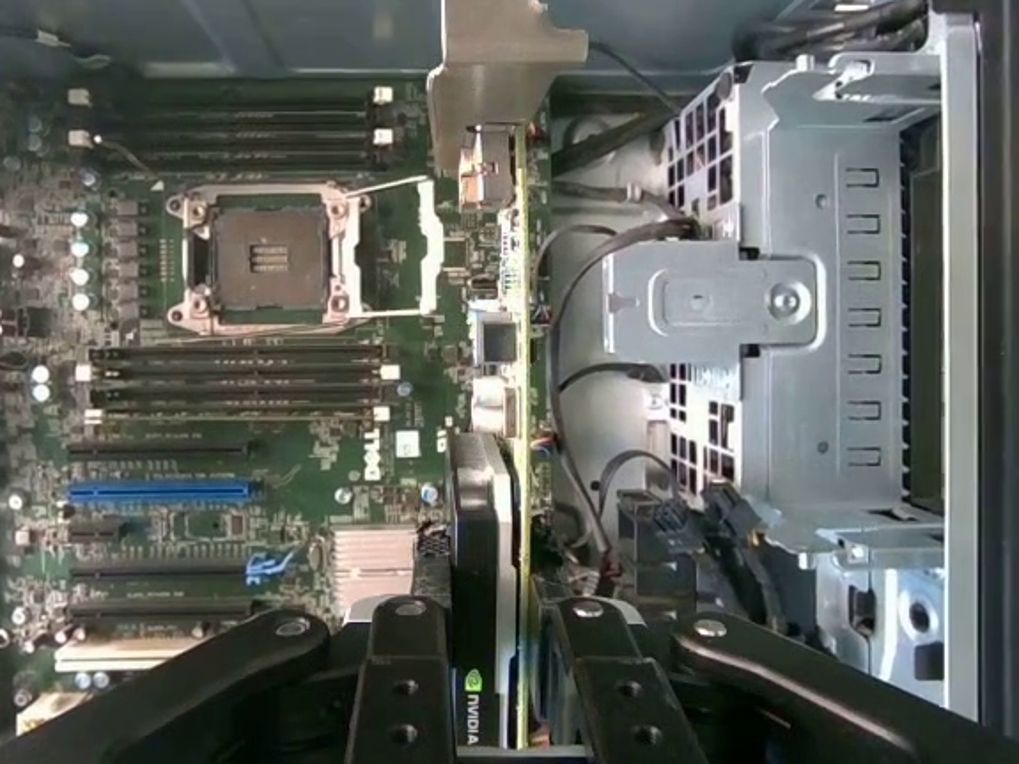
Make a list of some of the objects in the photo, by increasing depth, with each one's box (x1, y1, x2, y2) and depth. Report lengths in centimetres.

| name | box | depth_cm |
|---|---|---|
| black cable | [544, 218, 698, 557] | 29.9 |
| black RAM slot | [66, 440, 252, 463] | 34.5 |
| black RAM slot | [67, 516, 128, 544] | 34.7 |
| black RAM slot | [105, 128, 370, 154] | 34.9 |
| black RAM slot | [103, 401, 379, 422] | 34.9 |
| black RAM slot | [105, 152, 388, 175] | 34.9 |
| black RAM slot | [97, 96, 369, 124] | 35.0 |
| blue PCIe slot | [67, 480, 253, 505] | 35.0 |
| black RAM slot | [89, 342, 386, 365] | 35.1 |
| CPU socket | [167, 179, 443, 337] | 35.1 |
| black RAM slot | [99, 363, 377, 383] | 35.1 |
| black RAM slot | [67, 597, 264, 624] | 35.2 |
| black RAM slot | [69, 558, 246, 581] | 35.3 |
| black cable | [551, 112, 673, 179] | 36.9 |
| black cable | [558, 362, 666, 392] | 37.0 |

